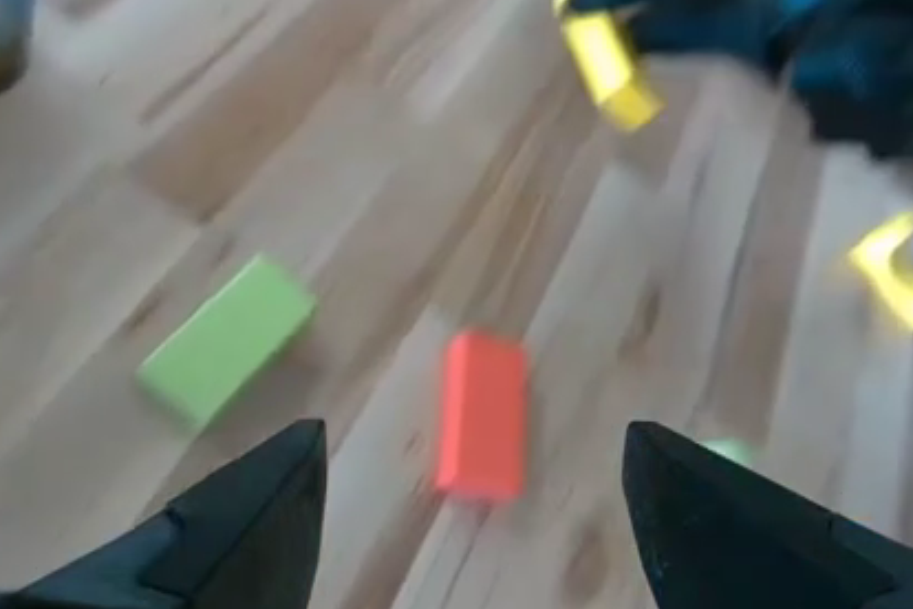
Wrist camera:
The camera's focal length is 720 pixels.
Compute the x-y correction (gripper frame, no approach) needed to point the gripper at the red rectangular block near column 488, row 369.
Move the gripper 1.5 centimetres to the right and 5.3 centimetres down.
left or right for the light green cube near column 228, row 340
Should be left.
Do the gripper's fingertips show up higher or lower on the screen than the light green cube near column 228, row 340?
In the image, the gripper's fingertips appear lower than the light green cube near column 228, row 340.
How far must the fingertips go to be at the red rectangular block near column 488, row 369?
Close to 17.1 centimetres.
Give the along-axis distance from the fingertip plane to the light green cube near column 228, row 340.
That'd be 13.2 centimetres.
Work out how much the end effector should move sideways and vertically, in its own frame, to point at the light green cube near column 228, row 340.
The in-plane displacement from the gripper axis to the light green cube near column 228, row 340 amounts to 7.7 centimetres to the left and 3.1 centimetres down.
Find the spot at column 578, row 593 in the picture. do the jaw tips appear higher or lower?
The jaw tips are higher in the picture.
